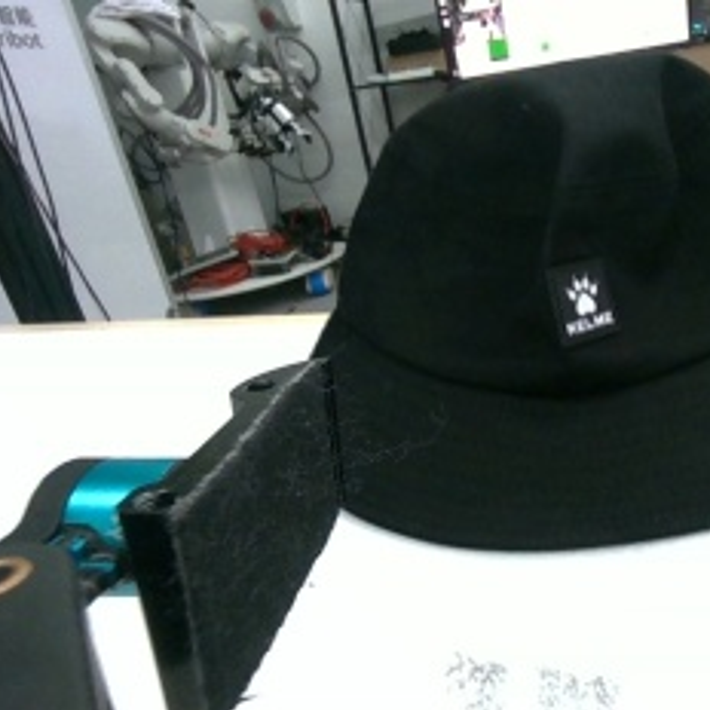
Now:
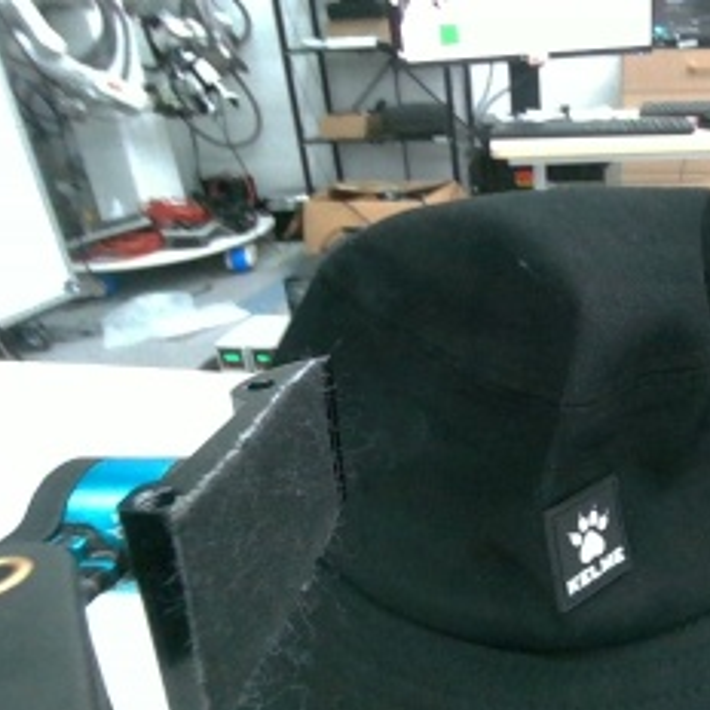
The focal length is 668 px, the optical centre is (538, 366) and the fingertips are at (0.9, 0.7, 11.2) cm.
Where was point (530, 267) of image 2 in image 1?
[530, 108]
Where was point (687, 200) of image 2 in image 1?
[648, 61]
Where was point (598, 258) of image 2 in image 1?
[578, 95]
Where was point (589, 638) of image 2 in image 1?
[590, 376]
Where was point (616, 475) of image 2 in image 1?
[603, 259]
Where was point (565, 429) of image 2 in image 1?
[558, 208]
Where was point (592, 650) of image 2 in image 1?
[594, 394]
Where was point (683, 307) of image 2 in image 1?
[644, 126]
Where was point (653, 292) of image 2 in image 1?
[619, 115]
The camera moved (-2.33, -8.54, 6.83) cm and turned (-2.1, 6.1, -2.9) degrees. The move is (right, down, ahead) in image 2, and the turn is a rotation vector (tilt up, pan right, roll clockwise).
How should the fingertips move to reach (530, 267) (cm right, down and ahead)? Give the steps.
Same point in image 1: (530, 108)
Lens distortion: small
Corrected for the turn = (530, 108) rotated by (2.1, -6.1, 2.9) degrees = (472, 76)
Parallax in y = 76 - 267 = -191 px
Pixels from centre = 76 - 366 = -290 px
Depth = (focal length · move down - pixels from centre · move ahead) / parallax = (668 · (-8.54) - (-290) · 6.83) / (-191) = (-5704.72 - (-1980.7)) / (-191) = -3724.02 / (-191) = 19.5 cm
Right of the camera = (x - centre x) · depth / focal length = (530 - 538) · 19.5 / 668 = -0.2 cm
Down from the camera = (y - centre y) · depth / focal length = (267 - 366) · 19.5 / 668 = -2.9 cm
Offset = (right, down, depth) - fingertips = (-0.2, -2.9, 19.5) - (0.9, 0.7, 11.2) = (-1.1, -3.6, 8.3) cm
Between the fingers? no
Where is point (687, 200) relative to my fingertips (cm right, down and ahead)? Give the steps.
Same point in image 1: (648, 61)
Lens distortion: small
Corrected for the turn = (648, 61) rotated by (2.1, -6.1, 2.9) degrees = (593, 39)
Parallax in y = 39 - 200 = -161 px
Pixels from centre = 39 - 366 = -327 px
Depth = (focal length · move down - pixels from centre · move ahead) / parallax = (668 · (-8.54) - (-327) · 6.83) / (-161) = (-5704.72 - (-2233.41)) / (-161) = -3471.31 / (-161) = 21.6 cm
Right of the camera = (x - centre x) · depth / focal length = (687 - 538) · 21.6 / 668 = 4.8 cm
Down from the camera = (y - centre y) · depth / focal length = (200 - 366) · 21.6 / 668 = -5.4 cm
Offset = (right, down, depth) - fingertips = (4.8, -5.4, 21.6) - (0.9, 0.7, 11.2) = (3.9, -6.1, 10.4) cm
Between the fingers? no
